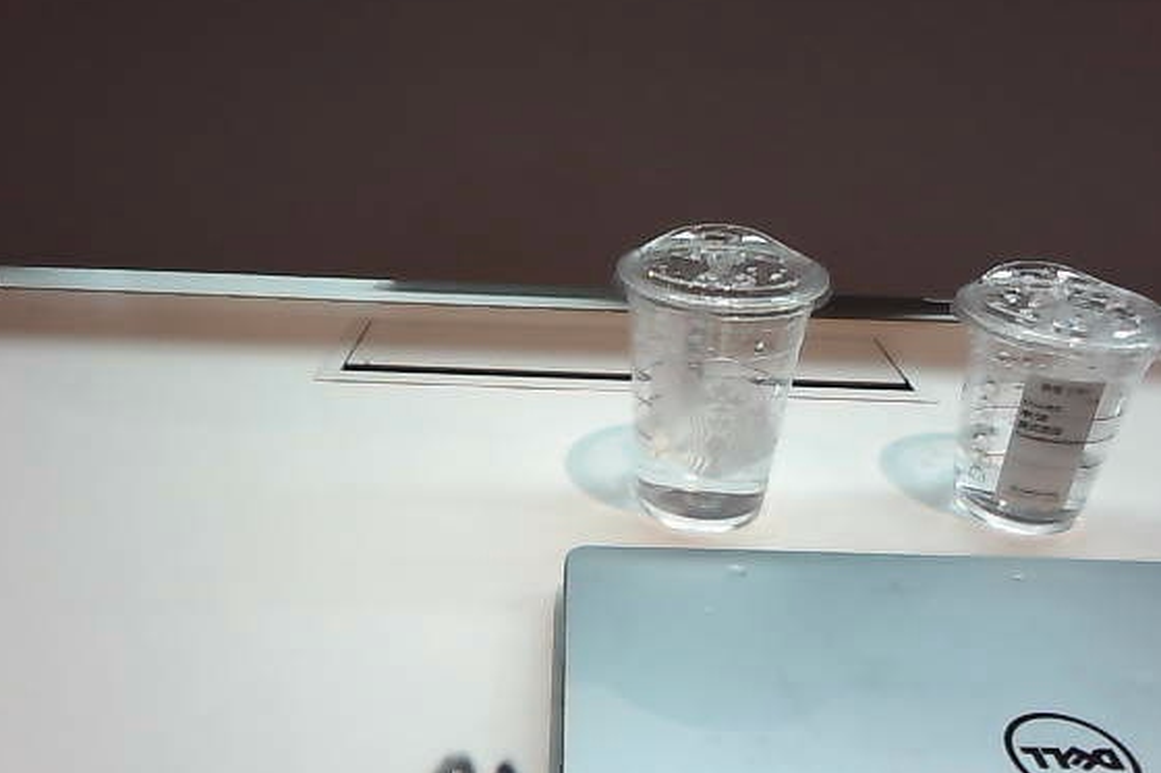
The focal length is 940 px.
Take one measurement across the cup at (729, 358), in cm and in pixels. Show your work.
True span ~ 14.6 cm
Edge pixels: (718, 224), (744, 524)
Span in the image = sqrt((744 - 718)**2 + (524 - 224)**2) = 301 px
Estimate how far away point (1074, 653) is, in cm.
35.1
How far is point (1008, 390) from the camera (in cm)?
43.5
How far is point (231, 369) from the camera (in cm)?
61.2
